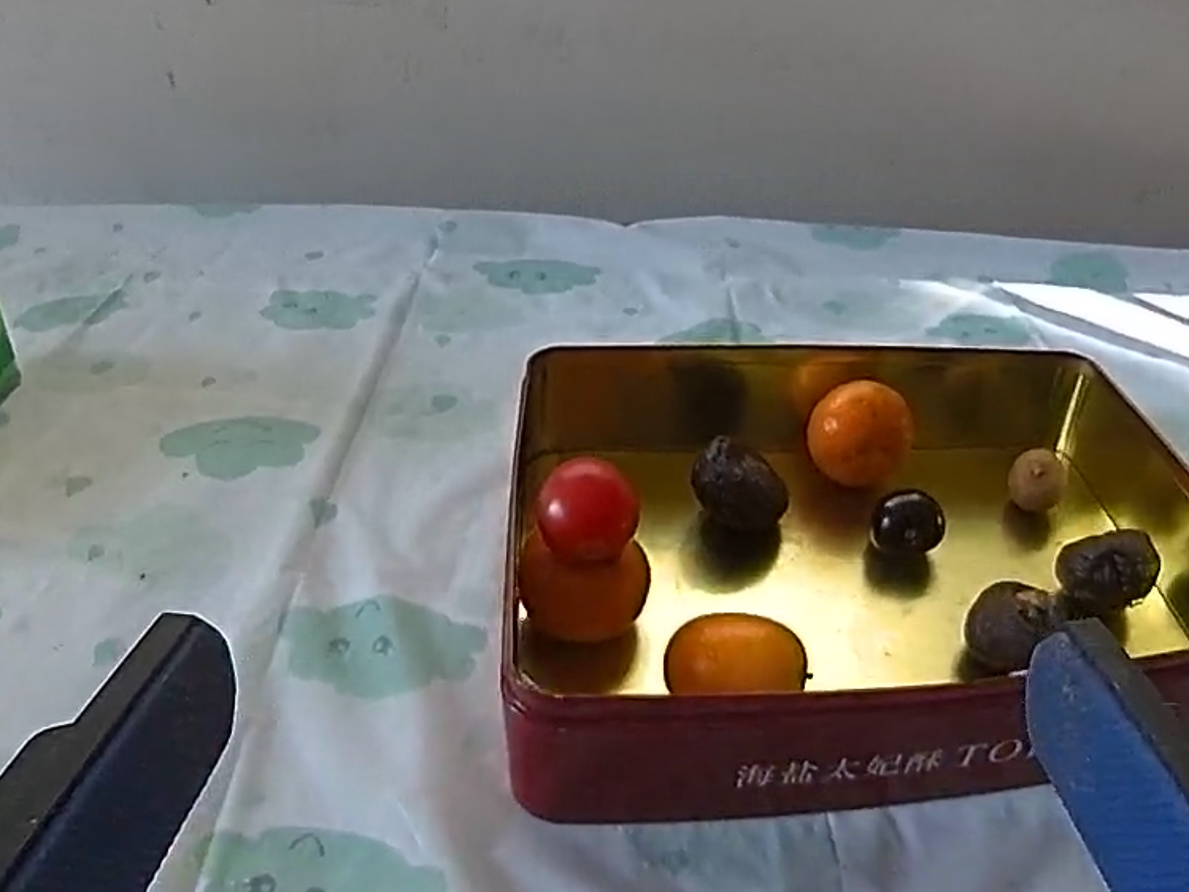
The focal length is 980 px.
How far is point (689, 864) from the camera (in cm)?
22.9
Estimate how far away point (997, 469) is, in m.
0.389
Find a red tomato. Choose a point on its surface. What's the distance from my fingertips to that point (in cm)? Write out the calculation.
Where the fingertips would meet: pixel (627, 597), depth ≈ 13.1 cm
Red tomato: pixel (583, 510), depth ≈ 27.7 cm
Ahead = object depth − fingertip depth = 27.7 − 13.1 = 14.6 cm
Right of the fingertips ≈ -1.3 cm
Down from the fingertips ≈ 1.3 cm
Total distance = √(ahead² + right² + down²) = √(14.6² + (-1.3)² + 1.3²) = 14.7 cm
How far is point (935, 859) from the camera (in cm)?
22.8
